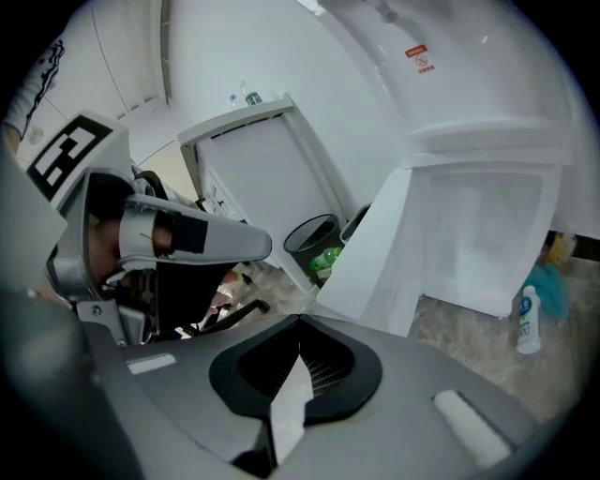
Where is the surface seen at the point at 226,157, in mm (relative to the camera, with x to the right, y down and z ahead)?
(-249, -280, 399)

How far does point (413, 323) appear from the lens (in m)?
0.32

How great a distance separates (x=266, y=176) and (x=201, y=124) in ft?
0.94

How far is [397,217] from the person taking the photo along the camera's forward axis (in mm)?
123

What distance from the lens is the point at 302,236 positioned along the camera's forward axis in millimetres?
639

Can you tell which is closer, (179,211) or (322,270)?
(179,211)

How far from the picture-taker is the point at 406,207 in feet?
0.46

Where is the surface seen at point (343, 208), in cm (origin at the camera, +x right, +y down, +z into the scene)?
(21.9, -16.9, 70.8)

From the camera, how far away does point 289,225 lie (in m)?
0.59

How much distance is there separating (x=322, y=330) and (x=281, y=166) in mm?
589

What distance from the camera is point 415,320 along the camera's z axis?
32.2 centimetres

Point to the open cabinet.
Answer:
(479, 235)

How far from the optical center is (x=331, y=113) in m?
0.41

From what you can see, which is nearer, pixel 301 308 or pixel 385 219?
pixel 385 219

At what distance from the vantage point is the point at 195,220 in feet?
0.22

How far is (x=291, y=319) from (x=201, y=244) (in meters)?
0.08

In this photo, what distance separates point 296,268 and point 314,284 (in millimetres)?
133

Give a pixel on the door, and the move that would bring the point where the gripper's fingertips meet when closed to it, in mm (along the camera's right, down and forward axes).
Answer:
[371,252], offset (65, -44, 3)

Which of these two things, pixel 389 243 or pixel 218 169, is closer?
pixel 389 243
